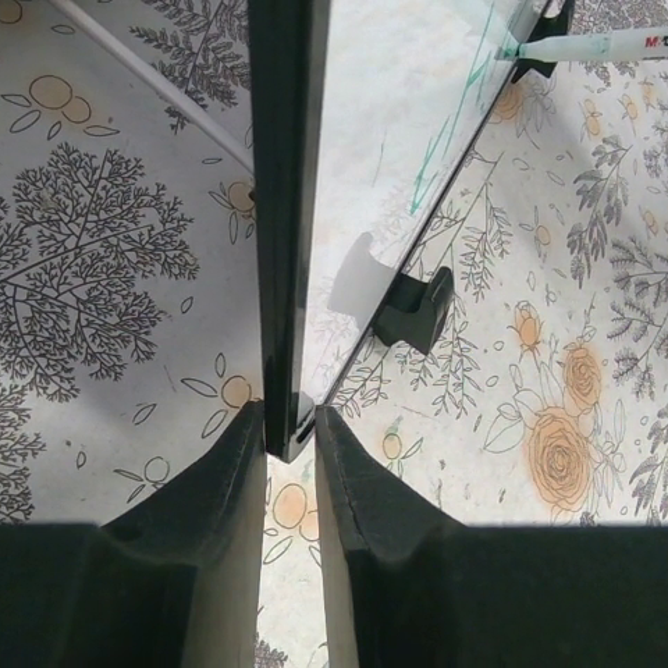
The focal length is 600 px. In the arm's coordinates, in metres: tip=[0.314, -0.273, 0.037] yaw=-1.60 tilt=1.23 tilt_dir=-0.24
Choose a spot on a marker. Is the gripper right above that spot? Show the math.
Marker: pixel (645, 42)
Spot straight below the gripper: (246, 429)
Error right in the image ≈ 0.101 m
Error up in the image ≈ 0.124 m
Image right, in the arm's axes = (cos(yaw), sin(yaw)) = (cos(-1.60), sin(-1.60)) = (-0.029, -1.000)
Image up, in the arm's axes = (-sin(yaw), cos(yaw)) = (1.000, -0.029)
Move = error right · image right + error up · image up = 0.101 · (-0.029, -1.000) + 0.124 · (1.000, -0.029) = (0.121, -0.105) m
New position = tip + move = (0.314, -0.273) + (0.121, -0.105) = (0.435, -0.378) m
Distance to move = √(0.121² + (-0.105)²) = 0.160 m
Lined up (within 0.02 m)? 0.160 ≥ 0.02, so no
